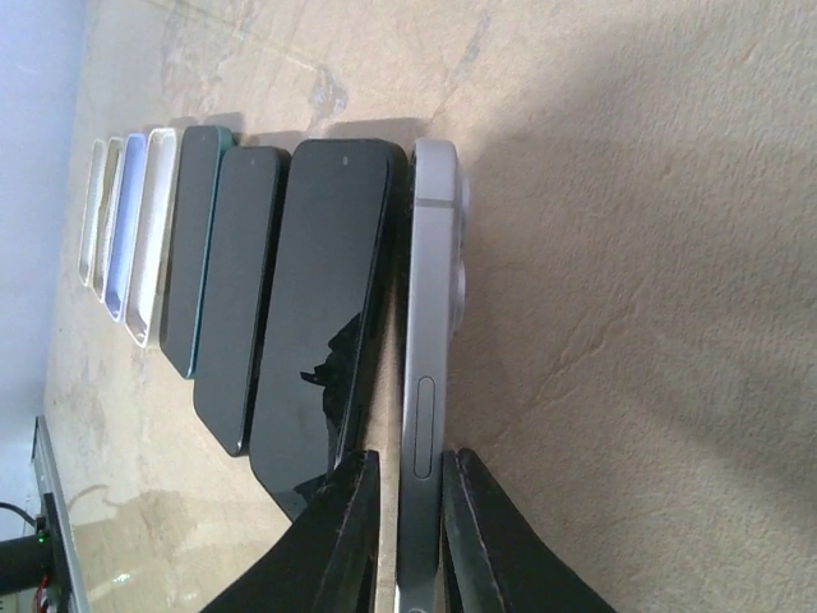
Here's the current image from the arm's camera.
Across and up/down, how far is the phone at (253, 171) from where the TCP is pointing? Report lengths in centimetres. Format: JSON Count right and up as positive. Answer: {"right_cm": -7.5, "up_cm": 2.5}
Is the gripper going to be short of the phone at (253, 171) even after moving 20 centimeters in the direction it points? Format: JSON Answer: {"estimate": false}
